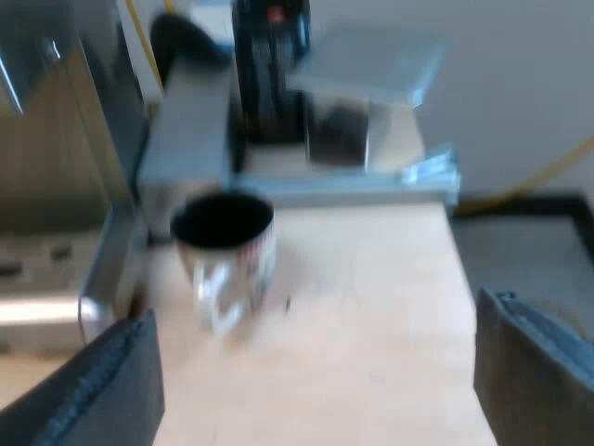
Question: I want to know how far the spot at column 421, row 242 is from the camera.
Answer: Close to 560 mm.

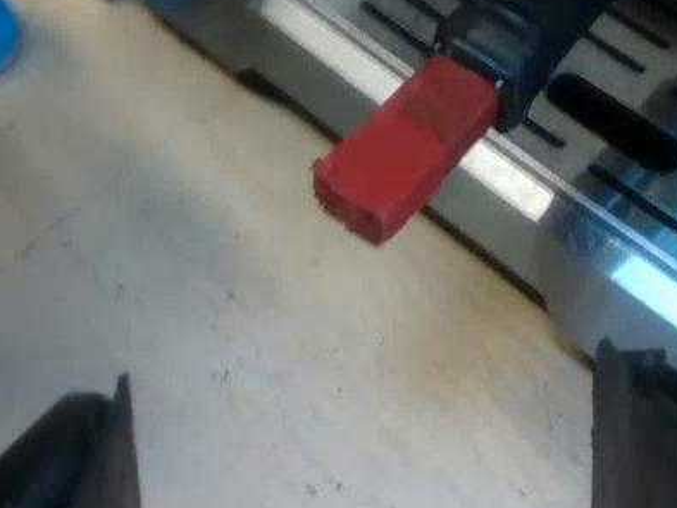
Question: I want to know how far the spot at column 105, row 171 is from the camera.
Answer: Close to 434 mm.

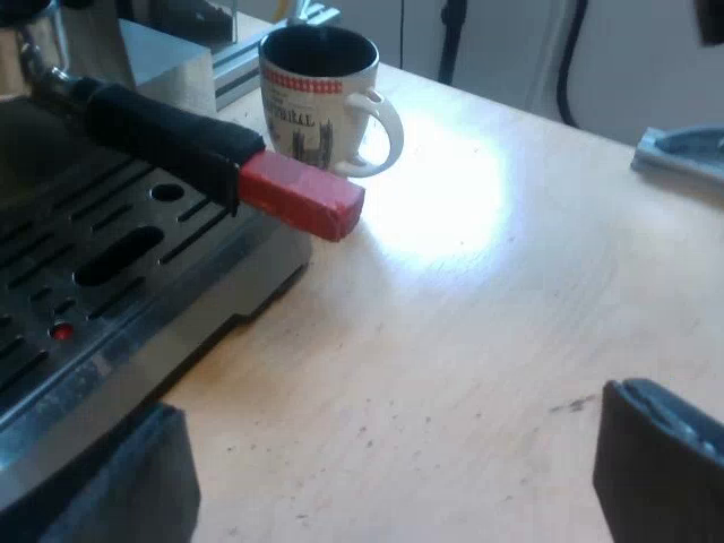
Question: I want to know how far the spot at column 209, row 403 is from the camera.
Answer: Close to 366 mm.

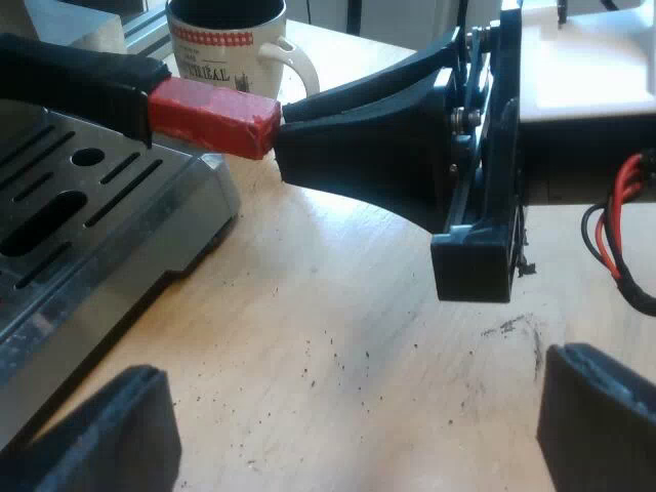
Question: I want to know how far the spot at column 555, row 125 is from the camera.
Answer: Close to 177 mm.

